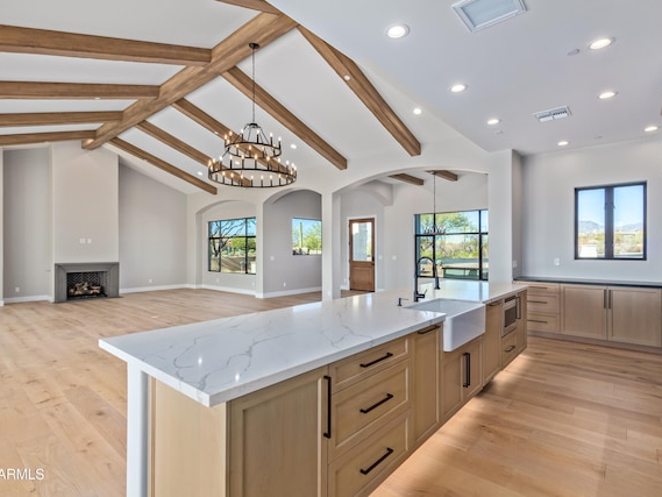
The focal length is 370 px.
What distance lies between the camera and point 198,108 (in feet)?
22.7

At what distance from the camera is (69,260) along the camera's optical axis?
908cm

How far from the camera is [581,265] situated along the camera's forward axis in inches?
218

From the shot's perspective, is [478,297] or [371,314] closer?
[371,314]

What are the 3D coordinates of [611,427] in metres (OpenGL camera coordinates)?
(2.11, -1.35, -2.76)

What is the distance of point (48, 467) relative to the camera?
2.25m

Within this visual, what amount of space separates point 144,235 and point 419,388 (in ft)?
35.6

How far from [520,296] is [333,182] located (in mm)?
4724

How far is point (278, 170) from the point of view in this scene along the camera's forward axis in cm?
556

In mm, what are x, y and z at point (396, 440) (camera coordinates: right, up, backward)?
(341, -1003, -1920)

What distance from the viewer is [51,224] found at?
8.98 meters

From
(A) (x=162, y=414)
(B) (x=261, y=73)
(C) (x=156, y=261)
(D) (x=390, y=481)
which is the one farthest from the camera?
(C) (x=156, y=261)

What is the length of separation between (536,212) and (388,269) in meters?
4.53

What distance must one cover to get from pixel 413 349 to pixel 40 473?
2326 millimetres

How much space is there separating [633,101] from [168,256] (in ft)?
37.5

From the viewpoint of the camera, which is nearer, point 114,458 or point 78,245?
point 114,458

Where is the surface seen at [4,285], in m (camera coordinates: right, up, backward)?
(-7.76, -0.88, -8.77)

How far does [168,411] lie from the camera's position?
1396 millimetres

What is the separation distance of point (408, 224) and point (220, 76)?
575 centimetres

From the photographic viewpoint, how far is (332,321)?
2.13m

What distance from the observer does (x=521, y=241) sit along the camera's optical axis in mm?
5969

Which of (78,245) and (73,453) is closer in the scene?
(73,453)

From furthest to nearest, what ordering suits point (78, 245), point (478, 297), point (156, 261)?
1. point (156, 261)
2. point (78, 245)
3. point (478, 297)
